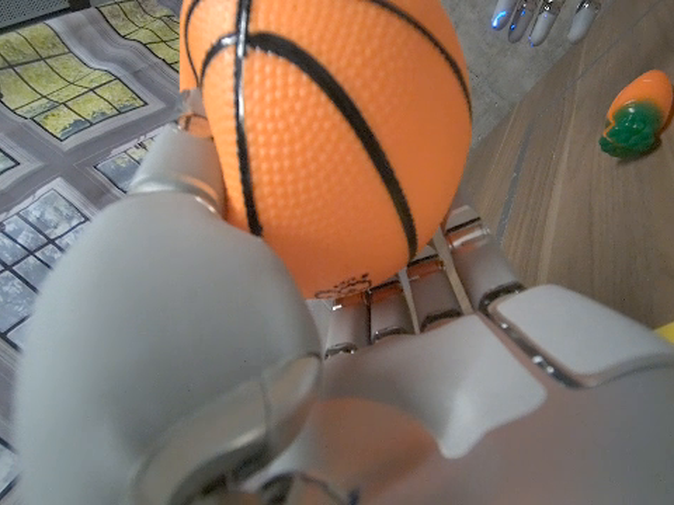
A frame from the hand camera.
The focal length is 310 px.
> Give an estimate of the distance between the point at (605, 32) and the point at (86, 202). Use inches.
33.9 in
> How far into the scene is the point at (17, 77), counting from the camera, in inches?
23.0 in
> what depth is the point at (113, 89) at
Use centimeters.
61.1 cm
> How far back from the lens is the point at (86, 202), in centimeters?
49.3 cm
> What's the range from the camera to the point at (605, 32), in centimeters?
50.4 cm
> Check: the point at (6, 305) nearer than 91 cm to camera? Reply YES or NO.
YES
